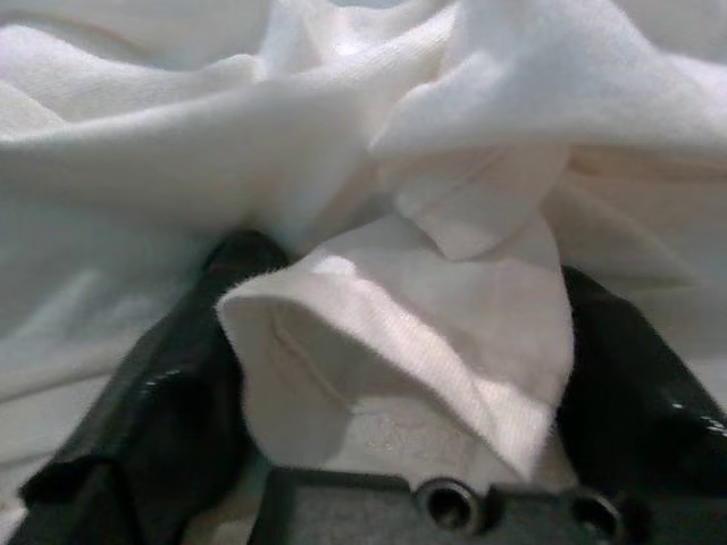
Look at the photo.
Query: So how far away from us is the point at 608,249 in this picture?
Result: Approx. 8.1 cm.
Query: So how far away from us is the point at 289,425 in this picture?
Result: Approx. 7.1 cm.
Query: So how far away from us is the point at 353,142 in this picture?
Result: Approx. 7.3 cm.
